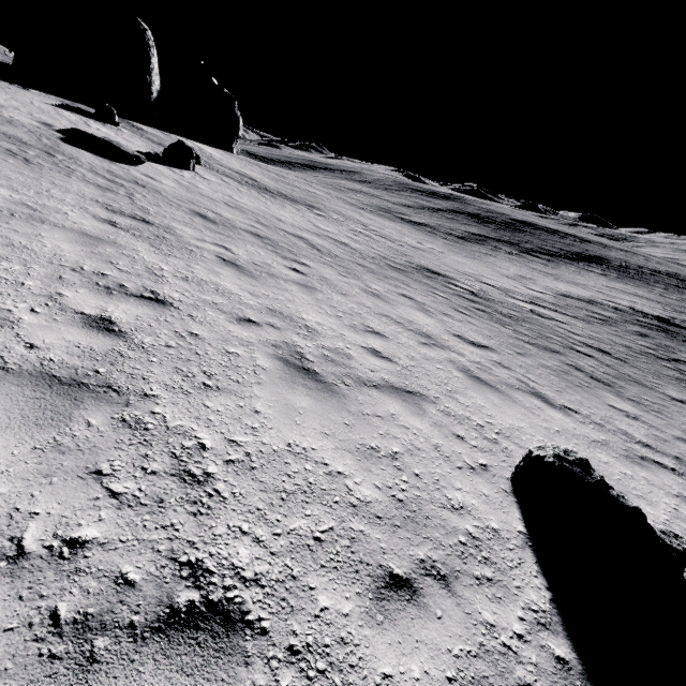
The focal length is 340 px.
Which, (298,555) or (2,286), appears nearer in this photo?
(298,555)

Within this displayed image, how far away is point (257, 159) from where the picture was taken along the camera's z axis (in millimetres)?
77875

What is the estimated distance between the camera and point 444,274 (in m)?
18.8

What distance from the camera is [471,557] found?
3.07m

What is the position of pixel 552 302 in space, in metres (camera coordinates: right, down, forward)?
(12.87, -2.47, 21.06)

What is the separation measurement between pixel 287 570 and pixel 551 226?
72295 millimetres

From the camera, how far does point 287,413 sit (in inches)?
152

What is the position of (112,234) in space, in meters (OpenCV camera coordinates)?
(-4.29, -2.02, 6.37)

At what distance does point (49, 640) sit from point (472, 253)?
107 ft

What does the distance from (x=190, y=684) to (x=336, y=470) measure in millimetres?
1869

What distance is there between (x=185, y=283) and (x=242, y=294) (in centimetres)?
100

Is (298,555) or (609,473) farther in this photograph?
(609,473)

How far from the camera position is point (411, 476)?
3.72 metres

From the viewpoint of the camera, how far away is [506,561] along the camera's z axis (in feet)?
10.5

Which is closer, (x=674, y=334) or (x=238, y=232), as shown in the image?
(x=238, y=232)

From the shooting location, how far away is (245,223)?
481 inches

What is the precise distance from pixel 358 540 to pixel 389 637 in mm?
651

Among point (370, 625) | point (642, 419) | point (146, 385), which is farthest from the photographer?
point (642, 419)

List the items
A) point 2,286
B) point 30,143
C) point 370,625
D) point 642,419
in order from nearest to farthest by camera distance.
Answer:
1. point 370,625
2. point 2,286
3. point 642,419
4. point 30,143

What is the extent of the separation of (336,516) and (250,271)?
6076 mm

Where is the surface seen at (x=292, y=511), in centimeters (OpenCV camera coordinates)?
(-41, 136, 277)

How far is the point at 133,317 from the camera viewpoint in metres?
4.29

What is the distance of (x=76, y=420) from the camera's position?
2.71m
